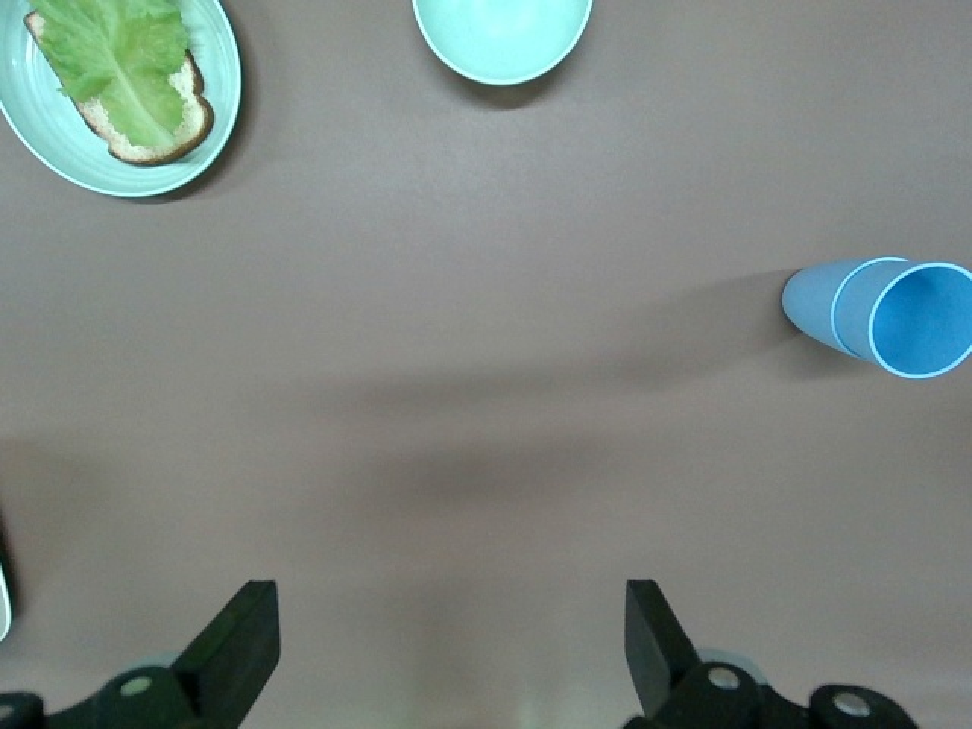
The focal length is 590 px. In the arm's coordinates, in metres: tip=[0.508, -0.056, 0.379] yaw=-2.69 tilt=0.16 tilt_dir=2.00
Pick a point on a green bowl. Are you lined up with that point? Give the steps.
Green bowl: at (494, 41)
Where the gripper would land: (480, 338)
Gap right in the picture ≈ 0.016 m
Gap up in the picture ≈ 0.241 m
Picture right, in the arm's axes = (cos(yaw), sin(yaw)) = (cos(-2.69), sin(-2.69)) = (-0.900, -0.436)
Picture up, in the arm's axes = (-sin(yaw), cos(yaw)) = (0.436, -0.900)
Move = gap right × picture right + gap up × picture up = 0.016 × (-0.900, -0.436) + 0.241 × (0.436, -0.900) = (0.091, -0.224) m
Target = tip + move = (0.508, -0.056) + (0.091, -0.224) = (0.599, -0.280) m
Length of the move = √(0.091² + (-0.224)²) = 0.242 m
Lined up (within 0.02 m)? 0.242 ≥ 0.02, so no
